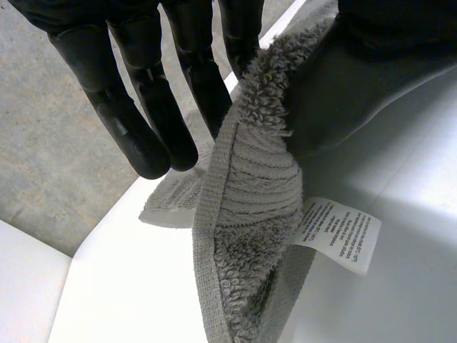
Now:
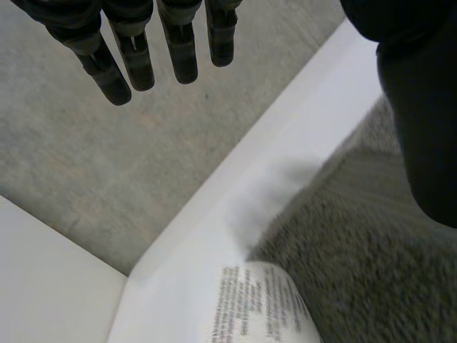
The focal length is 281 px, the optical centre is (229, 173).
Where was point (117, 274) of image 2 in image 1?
[62, 255]
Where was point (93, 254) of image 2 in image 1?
[38, 240]
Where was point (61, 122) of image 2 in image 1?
[5, 122]
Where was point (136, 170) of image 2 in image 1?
[79, 165]
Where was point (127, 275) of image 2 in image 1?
[71, 256]
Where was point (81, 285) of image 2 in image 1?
[30, 264]
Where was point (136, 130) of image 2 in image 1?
[78, 131]
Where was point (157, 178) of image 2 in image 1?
[98, 172]
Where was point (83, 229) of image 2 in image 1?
[28, 218]
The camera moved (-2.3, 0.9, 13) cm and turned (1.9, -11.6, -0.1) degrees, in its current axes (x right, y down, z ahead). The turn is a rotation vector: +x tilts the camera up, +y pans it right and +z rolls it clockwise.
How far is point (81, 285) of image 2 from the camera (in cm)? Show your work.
Match in image 1: (30, 264)
Lens distortion: small
With the camera's turn undone = (30, 264) rotated by (-1.9, 11.6, 0.1) degrees = (104, 264)
Shift in x = 104 - 81 = 23 px
Pixels from centre = 104 - 229 = -125 px
Depth = (focal length * move right - pixels from centre * move ahead) / shift = (281 * (-2.3) - (-125) * 13) / 23 = (-646.3 - (-1625)) / 23 = 978.7 / 23 = 42.6 cm
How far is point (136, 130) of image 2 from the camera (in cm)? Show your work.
Match in image 1: (78, 131)
Lens distortion: small
With the camera's turn undone = (78, 131) rotated by (-1.9, 11.6, 0.1) degrees = (145, 143)
Shift in y = 143 - 130 = 13 px
Pixels from centre = 143 - 173 = -30 px
Depth = (focal length * move down - pixels from centre * move ahead) / shift = (281 * 0.9 - (-30) * 13) / 13 = (252.9 - (-390)) / 13 = 642.9 / 13 = 49.5 cm
